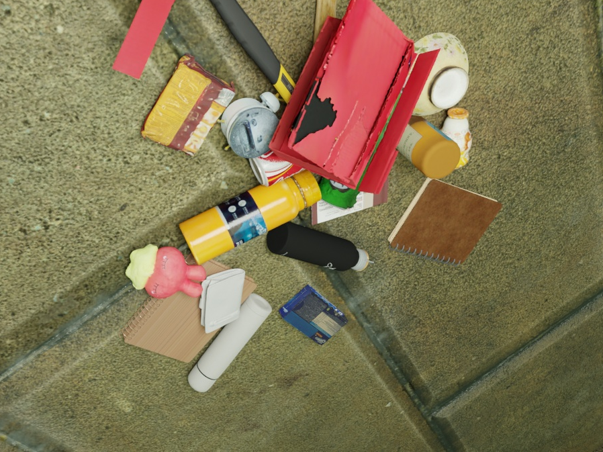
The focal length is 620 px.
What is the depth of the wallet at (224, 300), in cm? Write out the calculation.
Opposite edges: (224, 270), (216, 329)
Physical size parallel to the image plane ≈ 10.6 cm
Apparent size = √((224 - 216)² + (329 - 270)²) = 60 px
Distance = focal length × physical size / apparent size = 620 × 10.6 / 60 = 109.5 cm
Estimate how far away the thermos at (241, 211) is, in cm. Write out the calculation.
Opposite edges: (188, 244), (317, 182)
Physical size parallel to the image plane ≈ 23.8 cm
Apparent size = √((317 - 188)² + (244 - 182)²) = 143 px
Distance = focal length × physical size / apparent size = 620 × 23.8 / 143 = 103.2 cm
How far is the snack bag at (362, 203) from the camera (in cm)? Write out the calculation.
Opposite edges: (311, 214), (387, 194)
Physical size parallel to the image plane ≈ 14.4 cm
Apparent size = √((387 - 311)² + (214 - 194)²) = 79 px
Distance = focal length × physical size / apparent size = 620 × 14.4 / 79 = 113.0 cm
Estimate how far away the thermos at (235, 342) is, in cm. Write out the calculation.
Opposite edges: (264, 298), (192, 388)
Physical size parallel to the image plane ≈ 22.1 cm
Apparent size = √((264 - 192)² + (388 - 298)²) = 115 px
Distance = focal length × physical size / apparent size = 620 × 22.1 / 115 = 119.1 cm
